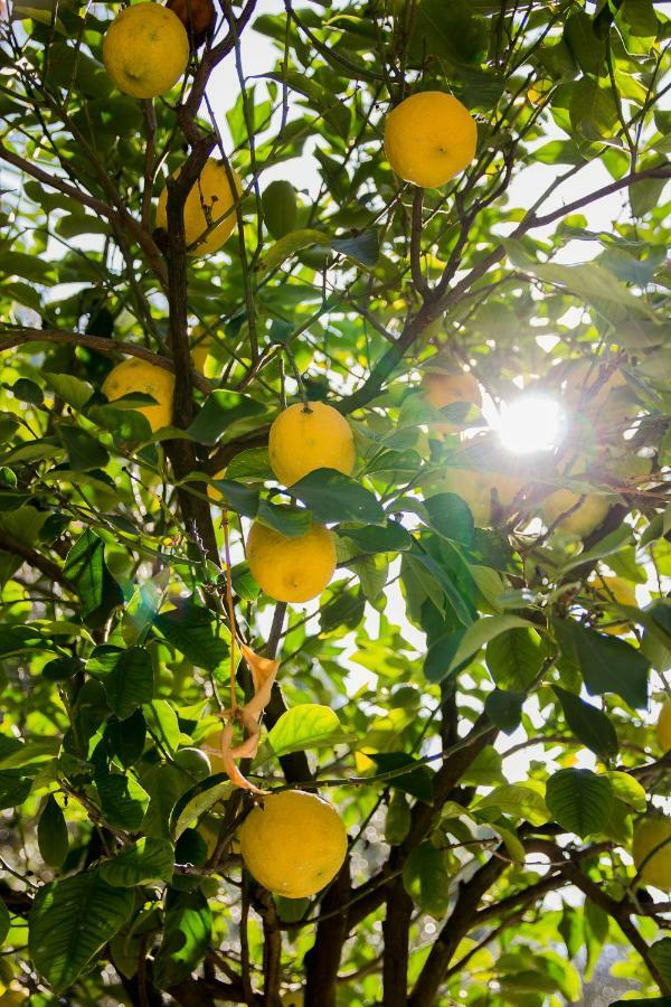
Tell me the distance from the viewpoint to the fruit stem at (x=228, y=608). Use centimetres.
Answer:
101.7
What is the true 3D distance from the yellow lemon at (x=293, y=844) to the curled dry leaf at (x=248, y=717)? Use centimetres.
Answer:
24.3
What depth does the camera see the yellow lemon at (x=293, y=844) at? Use centimetres.
Answer:
113.4
Guess how far the glossy green leaf at (x=74, y=925) is from the lens. Use centimetres.
Answer:
100.6
The curled dry leaf at (x=248, y=717) is how far from the camera? Use centimetres.
Answer:
92.4
